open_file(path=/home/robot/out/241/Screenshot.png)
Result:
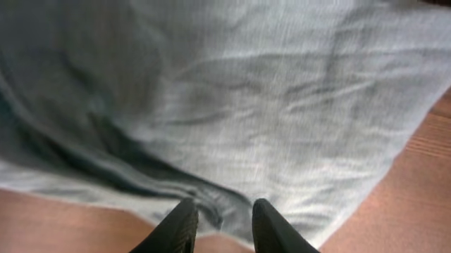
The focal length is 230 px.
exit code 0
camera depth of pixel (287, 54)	11.9 centimeters.
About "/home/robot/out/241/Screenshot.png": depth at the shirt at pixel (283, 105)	13.5 centimeters.
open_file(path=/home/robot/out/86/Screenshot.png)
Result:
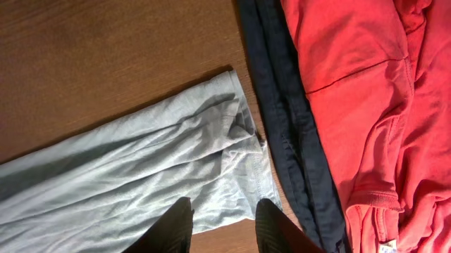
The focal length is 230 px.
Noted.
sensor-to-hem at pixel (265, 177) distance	28.3 centimeters.
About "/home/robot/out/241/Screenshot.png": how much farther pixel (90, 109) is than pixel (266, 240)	6.9 centimeters.
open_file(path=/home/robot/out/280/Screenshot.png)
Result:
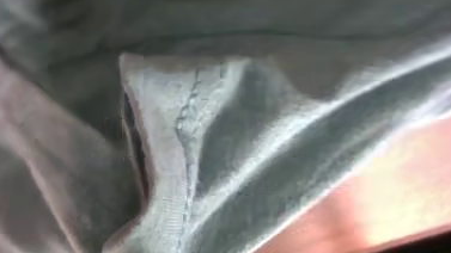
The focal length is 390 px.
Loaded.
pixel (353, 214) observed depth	32.3 centimeters.
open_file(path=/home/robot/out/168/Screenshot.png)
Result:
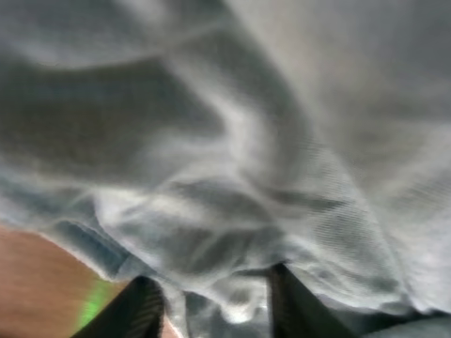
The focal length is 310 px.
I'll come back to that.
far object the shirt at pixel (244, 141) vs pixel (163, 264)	Pixel (163, 264).
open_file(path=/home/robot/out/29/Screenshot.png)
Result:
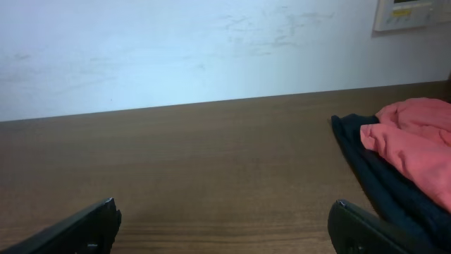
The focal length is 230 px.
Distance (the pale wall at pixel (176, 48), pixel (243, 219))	43.1 centimeters.
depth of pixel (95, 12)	51.9 centimeters.
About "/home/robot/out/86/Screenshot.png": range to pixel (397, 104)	22.7 centimeters.
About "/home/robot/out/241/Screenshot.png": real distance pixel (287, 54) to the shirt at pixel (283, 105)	3.0 centimeters.
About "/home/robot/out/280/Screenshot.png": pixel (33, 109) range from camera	14.5 centimeters.
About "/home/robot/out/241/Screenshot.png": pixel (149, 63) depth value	12.3 centimeters.
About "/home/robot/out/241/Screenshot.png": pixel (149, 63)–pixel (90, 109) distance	5.1 centimeters.
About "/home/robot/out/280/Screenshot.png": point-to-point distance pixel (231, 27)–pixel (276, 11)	2.1 centimeters.
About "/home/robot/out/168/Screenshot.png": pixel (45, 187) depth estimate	7.3 centimeters.
